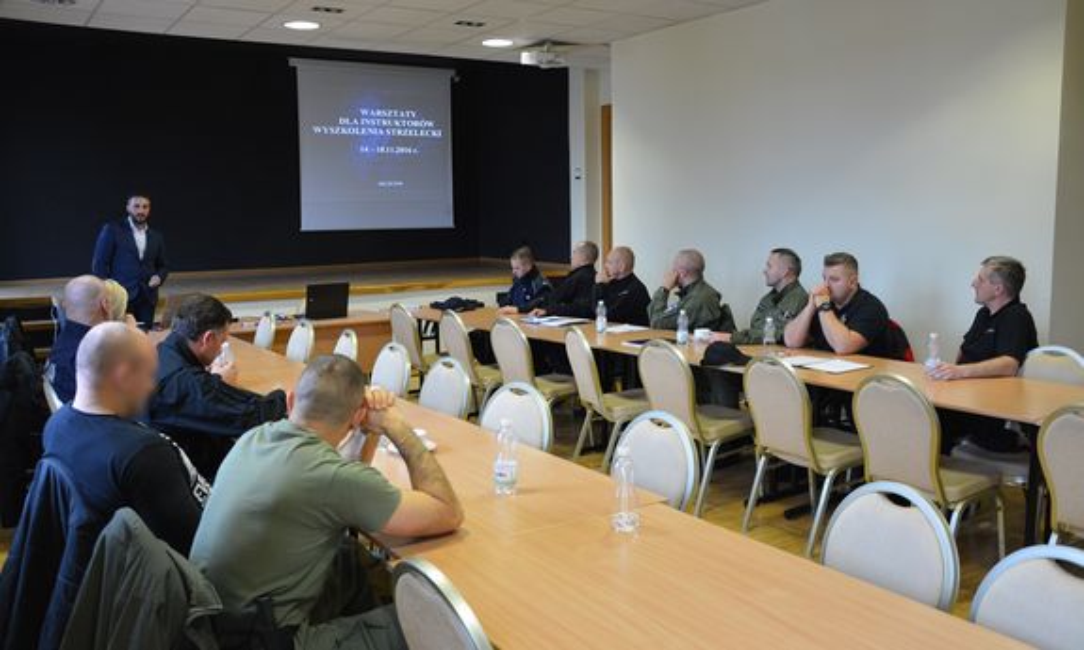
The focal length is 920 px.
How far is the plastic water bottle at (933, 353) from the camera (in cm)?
437.1
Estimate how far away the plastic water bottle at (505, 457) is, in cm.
283.4
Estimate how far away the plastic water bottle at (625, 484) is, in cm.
258.4
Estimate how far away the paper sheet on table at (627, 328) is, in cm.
633.6
